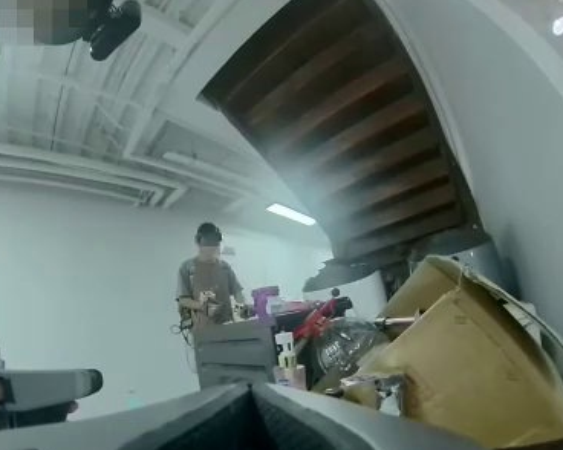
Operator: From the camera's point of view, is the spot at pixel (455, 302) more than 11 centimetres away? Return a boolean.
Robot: true
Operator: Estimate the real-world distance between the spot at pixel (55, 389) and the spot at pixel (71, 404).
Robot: 6.1 centimetres
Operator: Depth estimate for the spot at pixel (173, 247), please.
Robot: 233.3 centimetres
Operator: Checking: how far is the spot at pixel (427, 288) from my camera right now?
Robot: 70.6 centimetres
